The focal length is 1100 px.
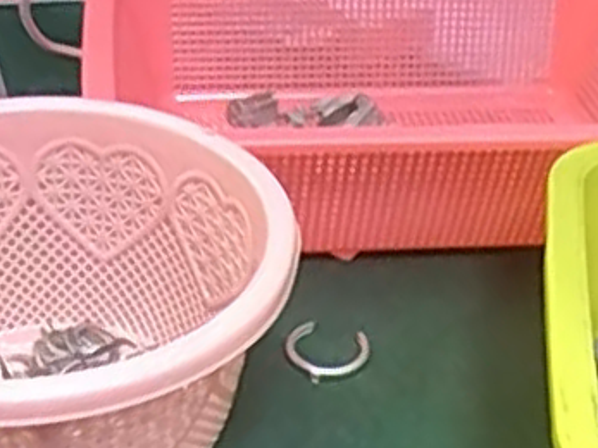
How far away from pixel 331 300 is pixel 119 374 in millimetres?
186

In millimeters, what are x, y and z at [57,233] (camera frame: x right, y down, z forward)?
(-86, 4, 394)

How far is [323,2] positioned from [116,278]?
222 millimetres

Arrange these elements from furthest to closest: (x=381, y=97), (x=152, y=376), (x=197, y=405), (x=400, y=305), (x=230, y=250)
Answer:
(x=381, y=97)
(x=400, y=305)
(x=230, y=250)
(x=197, y=405)
(x=152, y=376)

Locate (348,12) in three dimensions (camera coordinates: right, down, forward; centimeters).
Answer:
(2.6, -10.7, 57.1)

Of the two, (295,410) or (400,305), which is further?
(400,305)

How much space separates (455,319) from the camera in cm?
42.9

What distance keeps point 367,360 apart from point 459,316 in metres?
0.047

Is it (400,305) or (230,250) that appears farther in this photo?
(400,305)

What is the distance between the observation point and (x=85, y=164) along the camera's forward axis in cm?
38.3

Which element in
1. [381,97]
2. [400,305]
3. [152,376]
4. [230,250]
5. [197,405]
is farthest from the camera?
[381,97]

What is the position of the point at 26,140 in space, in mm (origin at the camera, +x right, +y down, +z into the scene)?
(-92, -28, 376)

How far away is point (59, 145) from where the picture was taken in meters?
0.378

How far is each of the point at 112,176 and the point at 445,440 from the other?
14.7 cm

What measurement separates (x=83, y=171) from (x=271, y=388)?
0.101 metres

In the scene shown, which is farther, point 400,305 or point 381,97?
point 381,97

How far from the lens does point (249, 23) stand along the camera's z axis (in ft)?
1.819

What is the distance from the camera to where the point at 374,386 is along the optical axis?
0.398 metres

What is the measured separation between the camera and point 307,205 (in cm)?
43.1

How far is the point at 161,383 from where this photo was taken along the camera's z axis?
269mm

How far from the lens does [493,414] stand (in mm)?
381

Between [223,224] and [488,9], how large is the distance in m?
0.276

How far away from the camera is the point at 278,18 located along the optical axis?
1.823 ft
